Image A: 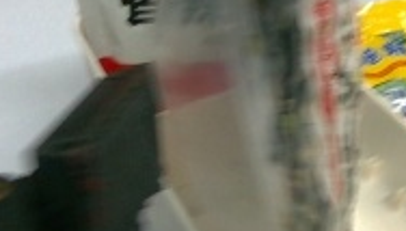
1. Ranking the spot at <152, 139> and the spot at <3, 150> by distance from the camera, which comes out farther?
Probably the spot at <3, 150>.
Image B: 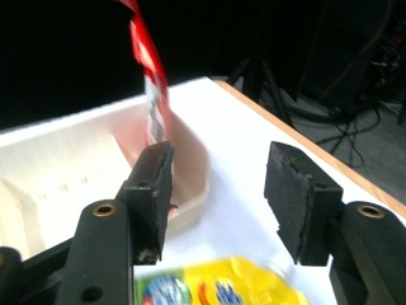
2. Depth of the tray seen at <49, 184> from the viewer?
I'd estimate 12.8 in.
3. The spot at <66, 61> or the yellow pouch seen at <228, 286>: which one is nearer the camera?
Should be the yellow pouch seen at <228, 286>.
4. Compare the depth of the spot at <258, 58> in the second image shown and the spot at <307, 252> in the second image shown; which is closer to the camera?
The spot at <307, 252> in the second image shown is closest.
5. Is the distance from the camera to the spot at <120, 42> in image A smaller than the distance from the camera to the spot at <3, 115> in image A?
yes
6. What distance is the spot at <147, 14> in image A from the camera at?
I'd say 9.8 in.
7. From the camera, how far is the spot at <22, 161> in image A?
Roughly 11.6 in from the viewpoint.
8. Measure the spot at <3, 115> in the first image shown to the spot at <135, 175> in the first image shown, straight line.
Just about 10.3 in.
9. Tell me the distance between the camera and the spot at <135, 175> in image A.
Estimated at 3.3 in.
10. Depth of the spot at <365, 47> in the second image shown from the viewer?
Approximately 47.3 in.
